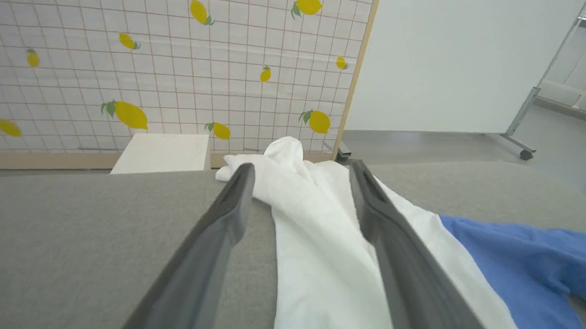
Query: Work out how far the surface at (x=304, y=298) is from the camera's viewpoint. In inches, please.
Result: I'd say 7.5 in.
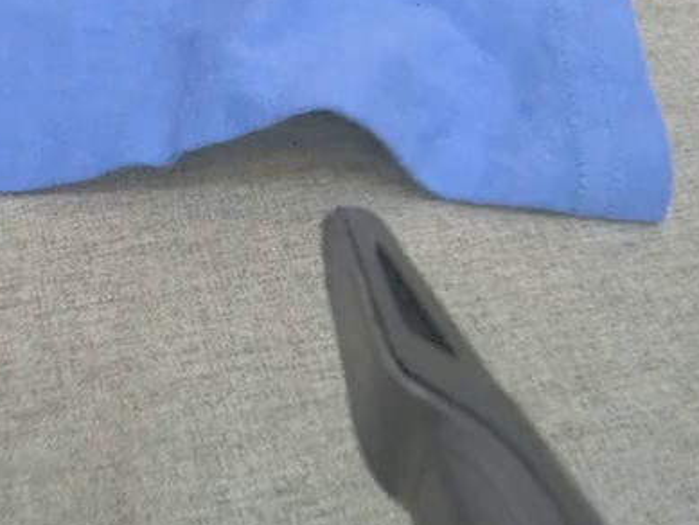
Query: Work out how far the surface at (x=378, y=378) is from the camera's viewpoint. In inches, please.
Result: I'd say 3.7 in.
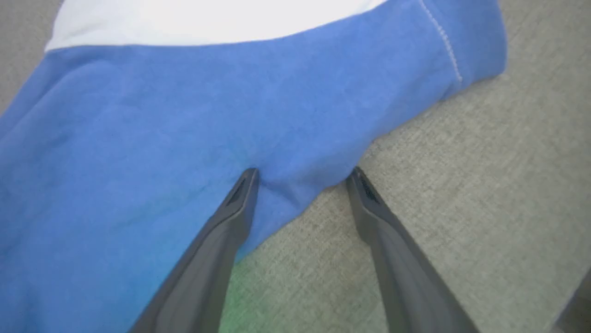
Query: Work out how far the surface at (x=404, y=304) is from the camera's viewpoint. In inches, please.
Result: I'd say 2.2 in.
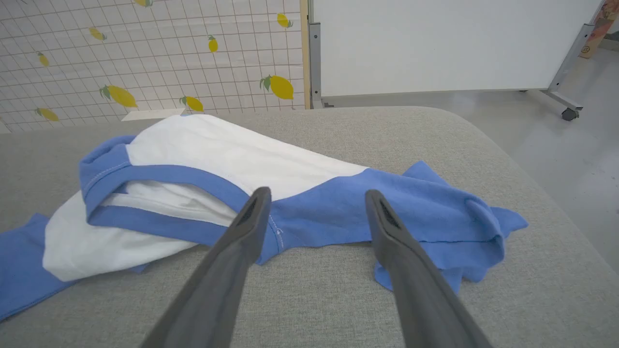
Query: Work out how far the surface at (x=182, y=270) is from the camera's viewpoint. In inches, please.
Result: I'd say 7.7 in.
